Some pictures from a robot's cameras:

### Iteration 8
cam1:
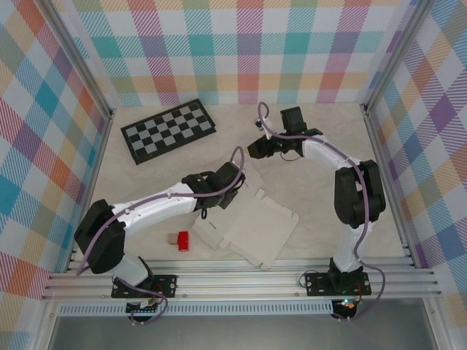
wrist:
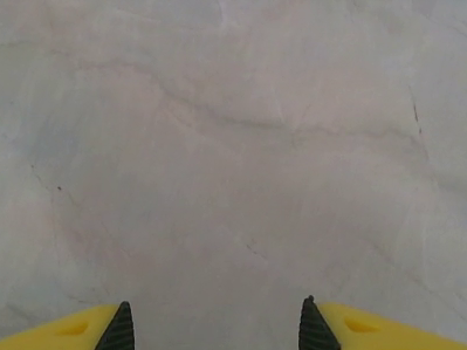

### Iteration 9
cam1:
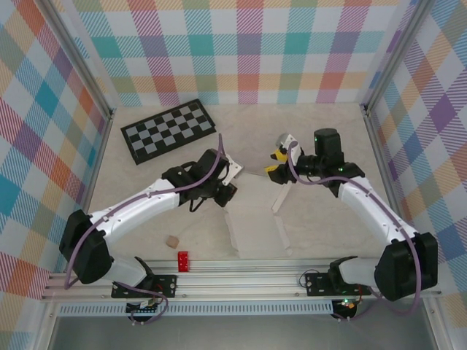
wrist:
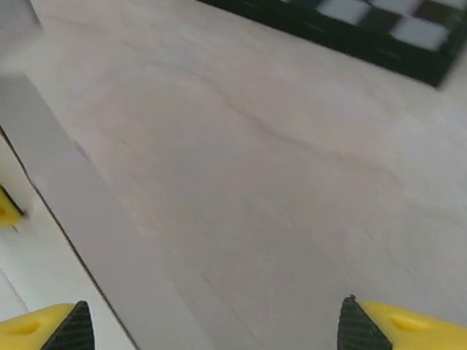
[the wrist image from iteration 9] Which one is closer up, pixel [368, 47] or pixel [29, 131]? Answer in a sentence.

Pixel [29, 131] is nearer the lens.

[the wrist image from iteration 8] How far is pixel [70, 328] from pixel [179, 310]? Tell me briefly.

Somewhere around 7.5 in.

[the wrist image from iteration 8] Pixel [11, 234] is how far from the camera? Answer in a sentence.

The camera is 13.6 in from pixel [11, 234].

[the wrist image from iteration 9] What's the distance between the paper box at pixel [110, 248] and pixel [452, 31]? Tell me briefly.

Just about 16.8 in.

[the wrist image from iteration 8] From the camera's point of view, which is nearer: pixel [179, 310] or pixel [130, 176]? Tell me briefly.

Pixel [179, 310], it seems.

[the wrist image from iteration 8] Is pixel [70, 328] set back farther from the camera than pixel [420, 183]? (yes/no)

No

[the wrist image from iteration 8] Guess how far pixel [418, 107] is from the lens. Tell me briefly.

Roughly 9.9 in from the viewpoint.

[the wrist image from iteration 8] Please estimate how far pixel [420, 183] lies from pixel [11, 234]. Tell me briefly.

About 11.4 in apart.

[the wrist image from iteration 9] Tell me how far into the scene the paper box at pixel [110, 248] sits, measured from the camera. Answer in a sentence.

It's about 5.3 in away.

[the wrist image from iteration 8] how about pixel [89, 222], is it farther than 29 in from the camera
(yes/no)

No

